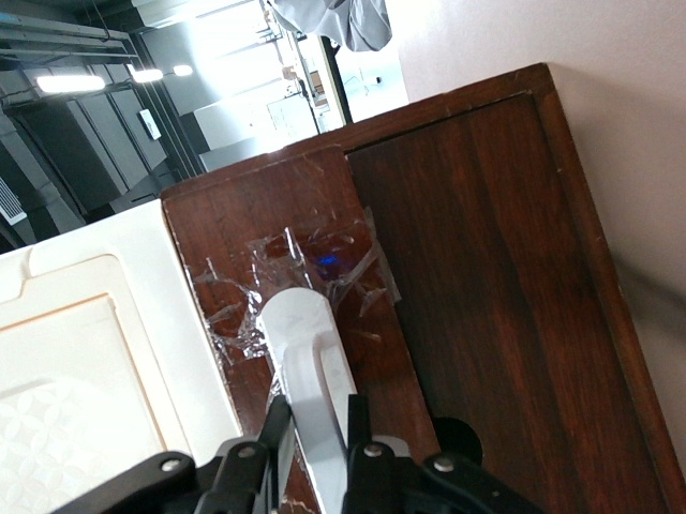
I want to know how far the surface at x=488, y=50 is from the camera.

Depth: 27.3 cm.

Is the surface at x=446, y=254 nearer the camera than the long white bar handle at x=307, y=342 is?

No

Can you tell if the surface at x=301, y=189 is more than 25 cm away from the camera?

No

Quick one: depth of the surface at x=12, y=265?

I'd say 21.5 cm.

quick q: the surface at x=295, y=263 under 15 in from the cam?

Yes

